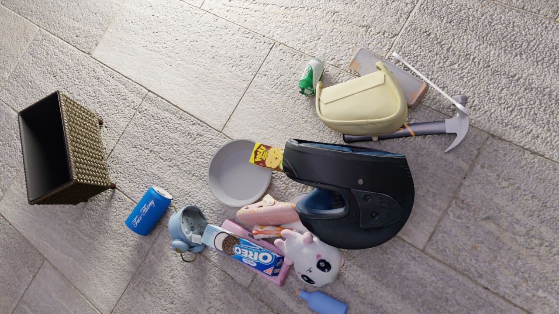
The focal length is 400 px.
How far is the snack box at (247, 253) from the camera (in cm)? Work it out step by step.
Endpoints: (203, 232), (280, 268)
Real size: about 22.5 cm
Size in pixels = sqrt((280 - 203)^2 + (268 - 232)^2) = 85 px
Distance from the camera = focal length * real size / size in pixels = 400 * 22.5 / 85 = 105.9 cm
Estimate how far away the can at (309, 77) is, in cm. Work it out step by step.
Endpoints: (318, 59), (303, 95)
Real size: about 11.1 cm
Size in pixels = sqrt((318 - 303)^2 + (95 - 59)^2) = 39 px
Distance from the camera = focal length * real size / size in pixels = 400 * 11.1 / 39 = 113.8 cm
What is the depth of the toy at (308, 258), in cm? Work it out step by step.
Endpoints: (275, 239), (337, 276)
Real size: about 17.9 cm
Size in pixels = sqrt((337 - 275)^2 + (276 - 239)^2) = 72 px
Distance from the camera = focal length * real size / size in pixels = 400 * 17.9 / 72 = 99.4 cm
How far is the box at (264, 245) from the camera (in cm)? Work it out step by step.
Endpoints: (220, 226), (290, 268)
Real size: about 22.4 cm
Size in pixels = sqrt((290 - 220)^2 + (268 - 226)^2) = 82 px
Distance from the camera = focal length * real size / size in pixels = 400 * 22.4 / 82 = 109.3 cm
